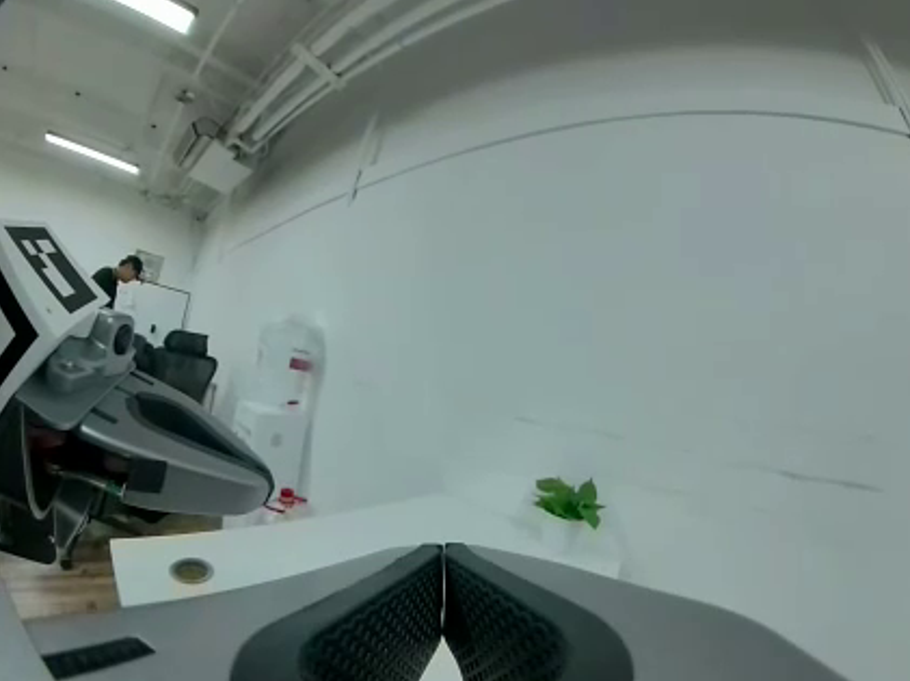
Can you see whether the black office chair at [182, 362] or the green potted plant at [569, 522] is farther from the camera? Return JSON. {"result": "black office chair"}
